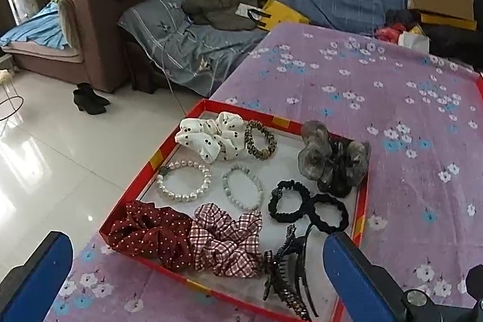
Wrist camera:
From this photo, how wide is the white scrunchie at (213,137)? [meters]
My estimate is 0.088 meters.

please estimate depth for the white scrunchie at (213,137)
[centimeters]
It's about 40.1 centimeters away.

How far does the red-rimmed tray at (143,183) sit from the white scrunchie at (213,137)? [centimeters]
That's roughly 11.2 centimeters.

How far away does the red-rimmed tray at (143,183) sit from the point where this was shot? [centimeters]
It's 36.7 centimeters away.

